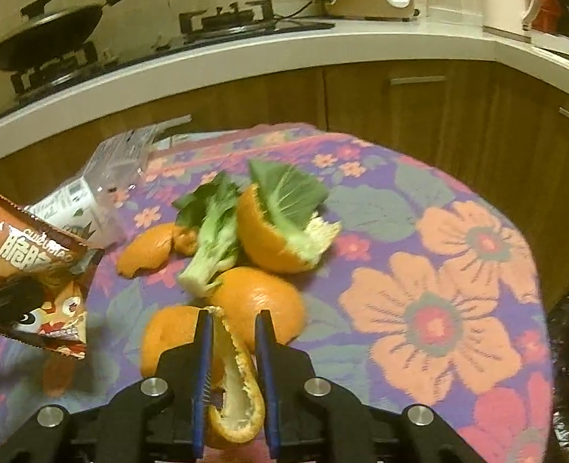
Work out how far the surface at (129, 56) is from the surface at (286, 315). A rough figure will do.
roughly 57 cm
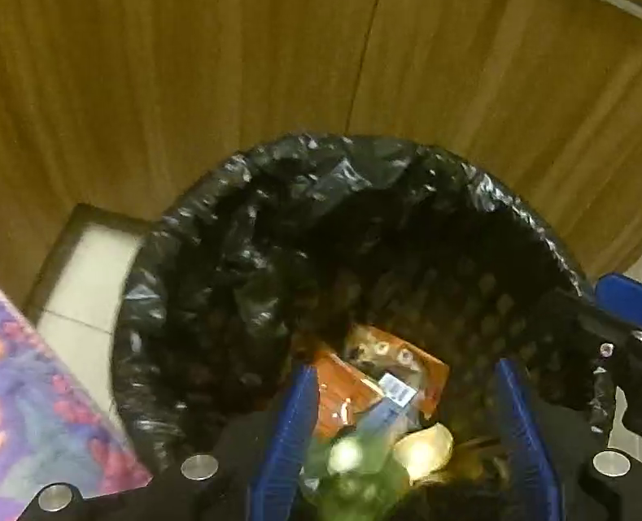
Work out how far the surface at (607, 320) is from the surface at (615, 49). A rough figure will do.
roughly 44 cm
